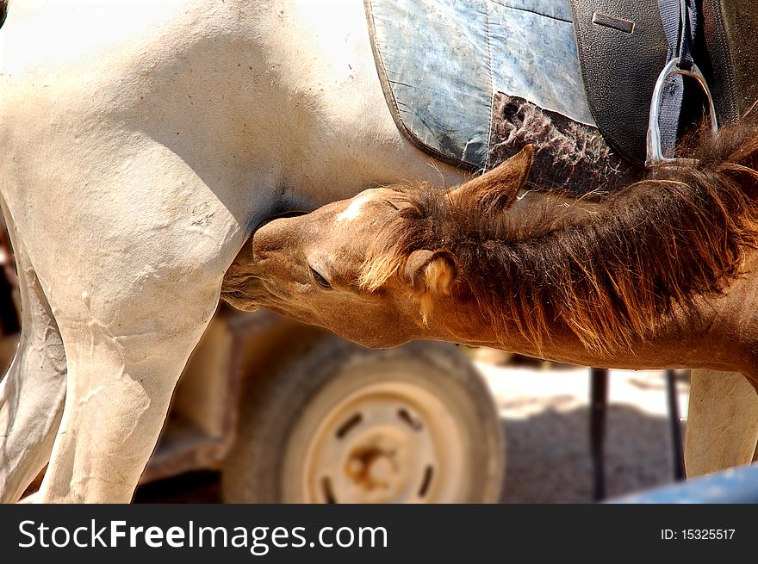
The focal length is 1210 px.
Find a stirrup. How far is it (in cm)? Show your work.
Pixel: (656, 113)
Edges: (658, 164), (692, 63)
Apparent size = sqrt((692 - 658)**2 + (164 - 63)**2) = 107 px
Physical size ~ 14.1 cm
Depth = focal length * physical size / apparent size = 1210 * 14.1 / 107 = 159.4 cm
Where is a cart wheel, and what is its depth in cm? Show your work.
Pixel: (369, 430)
Edges: (237, 438), (498, 423)
Apparent size = sqrt((498 - 237)**2 + (438 - 423)**2) = 261 px
Physical size ~ 54.7 cm
Depth = focal length * physical size / apparent size = 1210 * 54.7 / 261 = 253.6 cm
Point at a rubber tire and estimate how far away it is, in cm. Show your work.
Pixel: (345, 367)
Edges: (239, 424), (493, 400)
Apparent size = sqrt((493 - 239)**2 + (424 - 400)**2) = 255 px
Physical size ~ 51.8 cm
Depth = focal length * physical size / apparent size = 1210 * 51.8 / 255 = 245.8 cm
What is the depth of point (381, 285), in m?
1.517
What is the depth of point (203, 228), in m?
1.537
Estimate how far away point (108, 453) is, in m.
1.587
